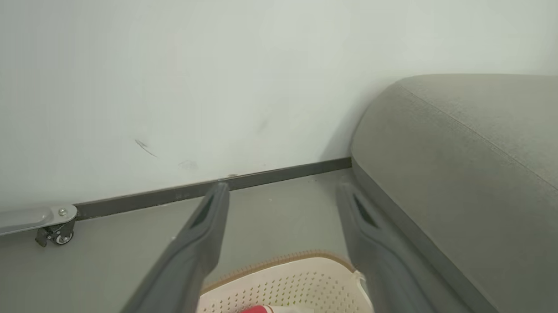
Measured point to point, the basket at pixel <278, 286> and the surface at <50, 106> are 0.484 m apart.
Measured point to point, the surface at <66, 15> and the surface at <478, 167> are 0.694 m apart.
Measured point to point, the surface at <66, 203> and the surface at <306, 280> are 0.516 m apart.
